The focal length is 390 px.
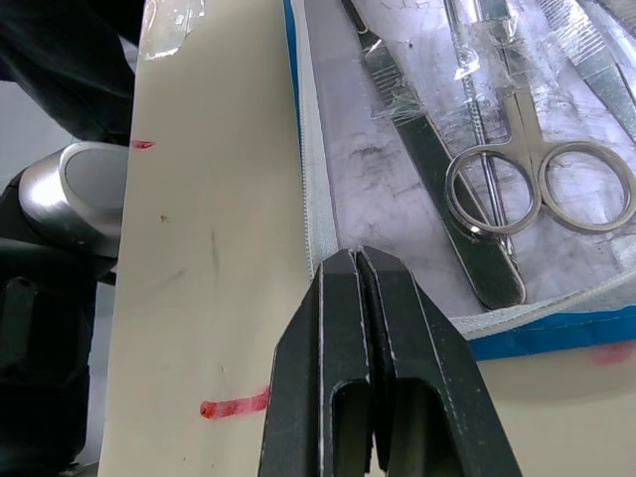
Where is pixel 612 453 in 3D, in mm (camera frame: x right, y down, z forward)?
(65, 48, 85)

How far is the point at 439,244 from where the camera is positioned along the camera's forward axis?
10.1 centimetres

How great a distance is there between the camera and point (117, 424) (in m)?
0.105

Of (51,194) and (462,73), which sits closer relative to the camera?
(462,73)

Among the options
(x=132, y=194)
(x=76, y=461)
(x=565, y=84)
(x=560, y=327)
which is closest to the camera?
(x=560, y=327)

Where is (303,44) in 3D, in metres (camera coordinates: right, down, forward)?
(-0.005, -0.072, 0.149)

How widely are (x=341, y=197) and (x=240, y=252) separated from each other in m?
0.036

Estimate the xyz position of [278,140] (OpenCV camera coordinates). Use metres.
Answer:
(-0.013, -0.032, 0.132)

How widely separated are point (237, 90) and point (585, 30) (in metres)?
0.118

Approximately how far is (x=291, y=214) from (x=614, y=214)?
8.6 cm

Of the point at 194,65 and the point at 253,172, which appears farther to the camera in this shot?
the point at 194,65

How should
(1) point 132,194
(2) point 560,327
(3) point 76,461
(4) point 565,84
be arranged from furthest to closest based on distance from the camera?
(3) point 76,461 → (1) point 132,194 → (4) point 565,84 → (2) point 560,327

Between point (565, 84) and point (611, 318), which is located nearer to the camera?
point (611, 318)

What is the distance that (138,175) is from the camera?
0.145 metres

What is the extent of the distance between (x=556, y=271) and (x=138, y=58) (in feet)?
0.603

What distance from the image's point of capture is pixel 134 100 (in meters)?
0.163

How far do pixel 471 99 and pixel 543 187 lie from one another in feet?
0.116

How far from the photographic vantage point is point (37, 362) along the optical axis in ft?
0.690

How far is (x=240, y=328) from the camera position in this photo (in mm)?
113

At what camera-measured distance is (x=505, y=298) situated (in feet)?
0.300

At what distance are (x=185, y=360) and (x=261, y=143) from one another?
7.4cm

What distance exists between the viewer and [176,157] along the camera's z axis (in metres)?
0.145

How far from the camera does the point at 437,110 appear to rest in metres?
0.119
